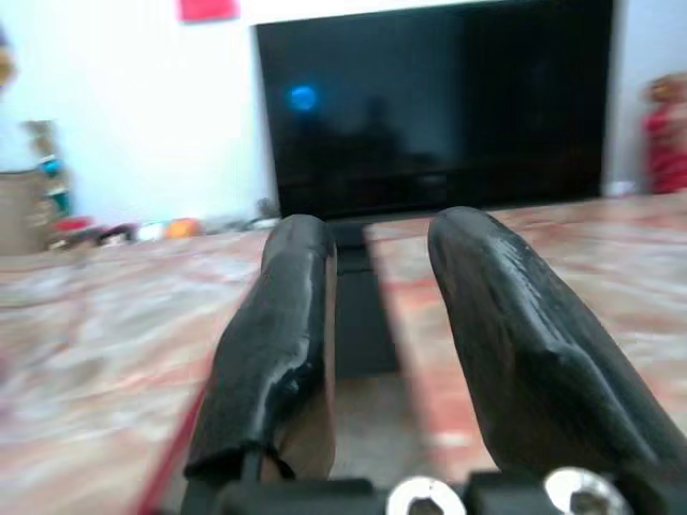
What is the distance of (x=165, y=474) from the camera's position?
0.29 meters

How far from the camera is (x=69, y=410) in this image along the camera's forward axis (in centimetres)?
37.2

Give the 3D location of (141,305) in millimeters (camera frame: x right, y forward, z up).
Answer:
(-280, 605, -71)

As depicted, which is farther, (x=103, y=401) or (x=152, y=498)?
(x=103, y=401)

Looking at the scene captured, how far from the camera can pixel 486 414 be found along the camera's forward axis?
7.6 cm

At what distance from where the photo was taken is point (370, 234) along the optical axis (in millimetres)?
886

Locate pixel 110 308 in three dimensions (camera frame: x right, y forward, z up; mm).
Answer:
(-323, 604, -75)

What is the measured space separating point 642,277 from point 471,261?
610 mm

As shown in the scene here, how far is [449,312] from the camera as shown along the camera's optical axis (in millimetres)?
93

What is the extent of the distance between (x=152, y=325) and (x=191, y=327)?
5.7cm

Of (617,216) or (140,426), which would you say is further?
(617,216)

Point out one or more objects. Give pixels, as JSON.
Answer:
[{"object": "dark television", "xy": [429, 107]}]

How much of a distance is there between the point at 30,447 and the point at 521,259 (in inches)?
15.66

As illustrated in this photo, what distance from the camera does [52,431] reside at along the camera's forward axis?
345mm

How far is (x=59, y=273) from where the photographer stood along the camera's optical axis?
845mm

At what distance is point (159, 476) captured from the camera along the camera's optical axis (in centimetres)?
29.2
